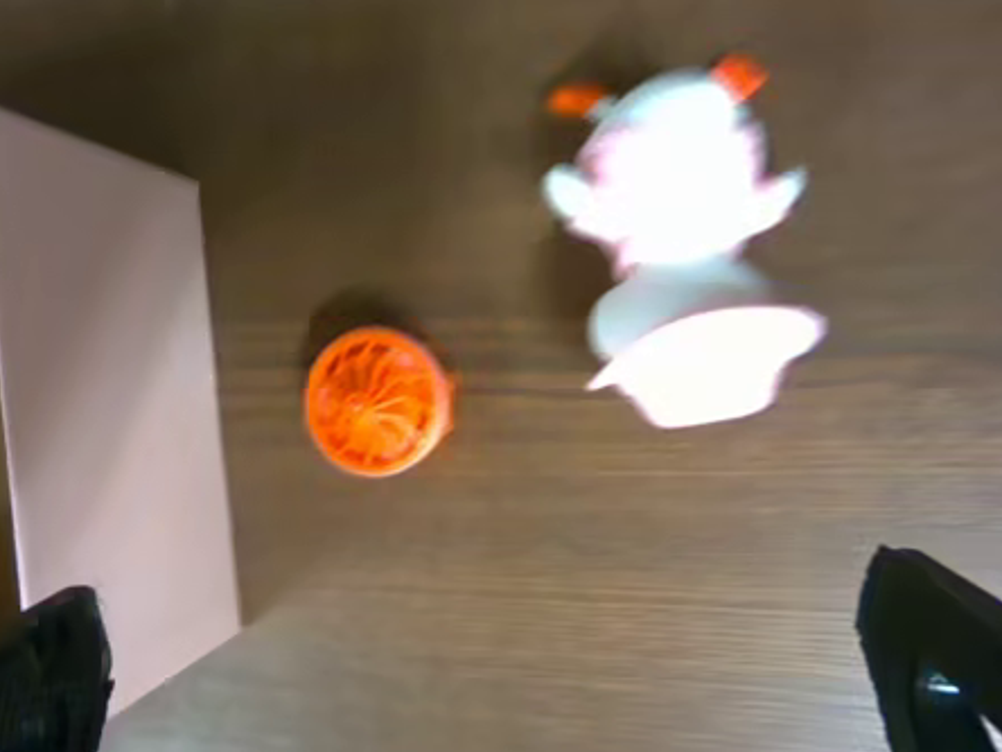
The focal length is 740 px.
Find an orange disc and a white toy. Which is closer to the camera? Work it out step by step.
Orange disc: pixel (380, 391), depth ≈ 25.6 cm
White toy: pixel (666, 193), depth ≈ 21.3 cm
Compare the depths: 21.3 < 25.6
Answer: white toy
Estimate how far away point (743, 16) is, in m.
0.25
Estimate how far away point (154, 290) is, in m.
0.27
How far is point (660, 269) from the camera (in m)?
0.21
